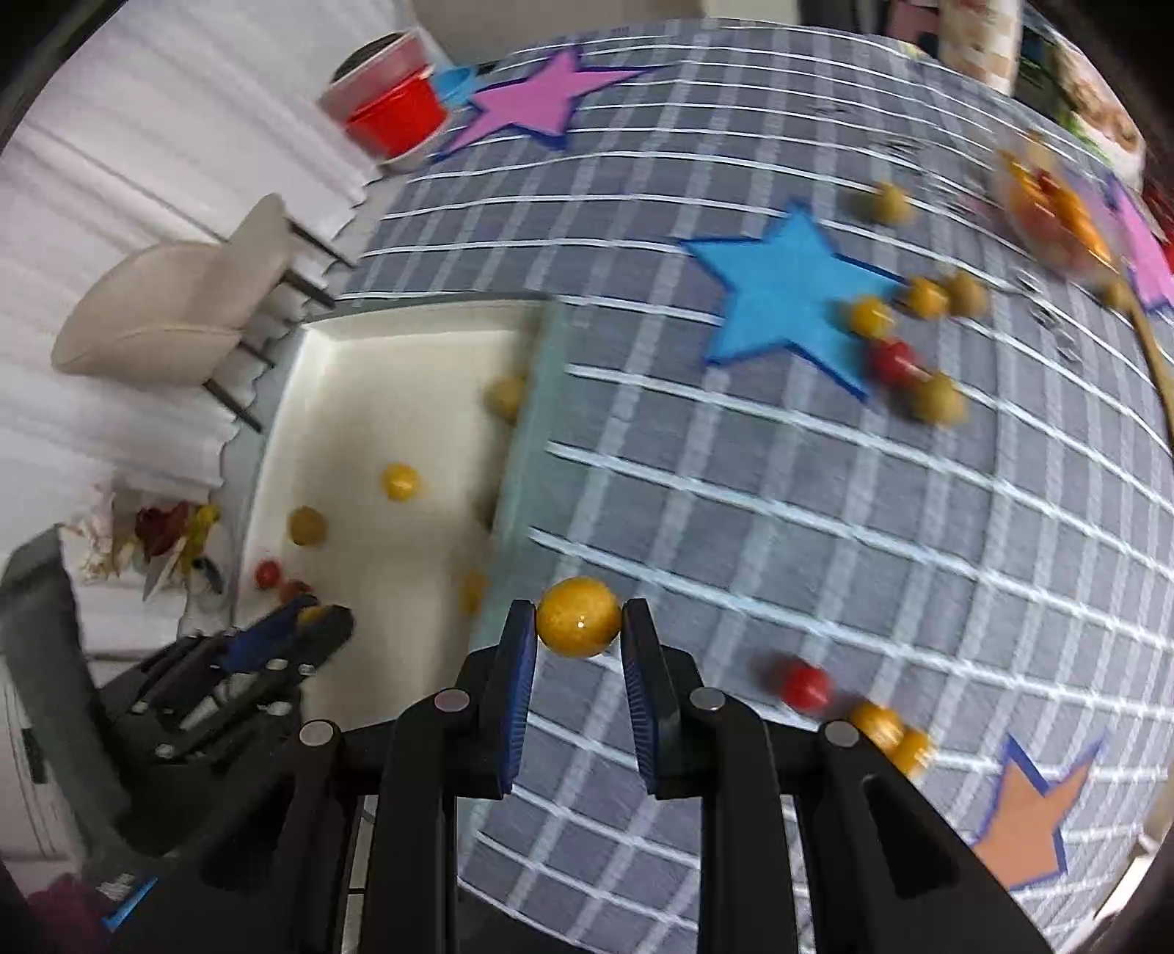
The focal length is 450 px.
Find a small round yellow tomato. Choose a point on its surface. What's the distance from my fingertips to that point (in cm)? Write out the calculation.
Where the fingertips would meet: at (579, 625), depth ≈ 12.9 cm
Small round yellow tomato: at (577, 621), depth ≈ 11.2 cm
Forward = object depth − fingertip depth = 11.2 − 12.9 = -1.7 cm
Right of the fingertips ≈ -0.1 cm
Down from the fingertips ≈ -0.6 cm
Straight-line distance = √(forward² + right² + down²) = √((-1.7)² + (-0.1)² + (-0.6)²) = 1.8 cm
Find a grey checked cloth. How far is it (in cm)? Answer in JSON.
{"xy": [927, 577], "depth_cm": 15.2}
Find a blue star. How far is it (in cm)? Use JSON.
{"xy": [789, 282], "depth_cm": 19.6}
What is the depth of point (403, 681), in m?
0.223
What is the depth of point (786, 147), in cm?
20.7
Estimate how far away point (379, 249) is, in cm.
30.8
